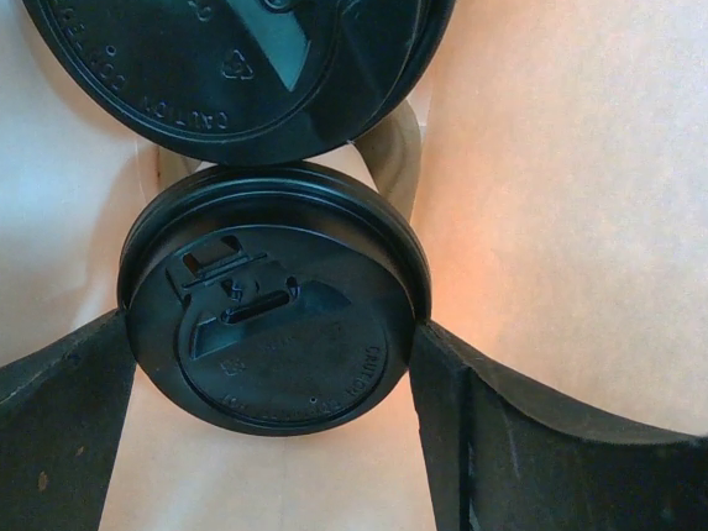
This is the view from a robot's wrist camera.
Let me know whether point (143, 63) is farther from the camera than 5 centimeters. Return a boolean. true
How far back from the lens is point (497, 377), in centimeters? approx. 10.0 centimeters
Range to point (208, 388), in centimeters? approx. 14.0 centimeters
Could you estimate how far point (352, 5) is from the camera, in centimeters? approx. 10.1 centimeters
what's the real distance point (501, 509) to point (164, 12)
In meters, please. approx. 0.106 meters
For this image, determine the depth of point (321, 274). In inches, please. approx. 4.9 inches
